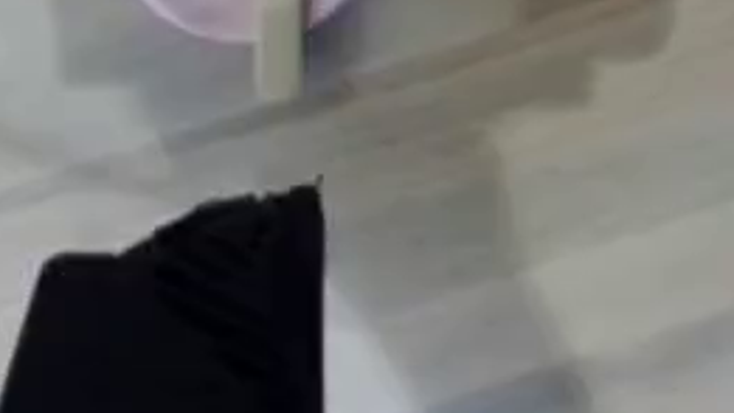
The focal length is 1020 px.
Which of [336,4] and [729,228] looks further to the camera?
[729,228]

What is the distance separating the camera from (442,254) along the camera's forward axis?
1.159 feet

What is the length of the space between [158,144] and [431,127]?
0.286ft

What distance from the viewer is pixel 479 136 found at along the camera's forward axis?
33.5cm

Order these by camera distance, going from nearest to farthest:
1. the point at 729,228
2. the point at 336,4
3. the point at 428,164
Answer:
the point at 336,4 < the point at 428,164 < the point at 729,228

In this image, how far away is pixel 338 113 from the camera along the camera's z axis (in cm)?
32.2

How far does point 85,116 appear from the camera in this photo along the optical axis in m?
0.307

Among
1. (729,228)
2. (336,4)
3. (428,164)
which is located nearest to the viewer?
(336,4)

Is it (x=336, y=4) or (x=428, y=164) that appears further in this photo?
(x=428, y=164)

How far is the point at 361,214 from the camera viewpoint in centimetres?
34.0

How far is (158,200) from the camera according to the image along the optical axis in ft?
1.064

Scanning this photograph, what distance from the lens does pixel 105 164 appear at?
315 millimetres

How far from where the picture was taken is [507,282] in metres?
0.364

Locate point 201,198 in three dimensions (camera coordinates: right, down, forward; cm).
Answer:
(-5.3, -0.3, 32.7)

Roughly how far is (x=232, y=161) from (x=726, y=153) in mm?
169

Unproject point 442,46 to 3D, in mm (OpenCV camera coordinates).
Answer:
(24, -50, 318)

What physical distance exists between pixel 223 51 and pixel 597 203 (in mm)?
140

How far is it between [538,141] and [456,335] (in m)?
0.078

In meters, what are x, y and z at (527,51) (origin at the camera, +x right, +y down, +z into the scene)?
(0.051, -0.049, 0.324)

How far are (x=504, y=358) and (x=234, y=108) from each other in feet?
0.460

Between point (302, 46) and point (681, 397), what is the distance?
0.208 metres

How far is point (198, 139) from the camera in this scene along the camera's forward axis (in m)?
0.317

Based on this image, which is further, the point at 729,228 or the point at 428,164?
the point at 729,228
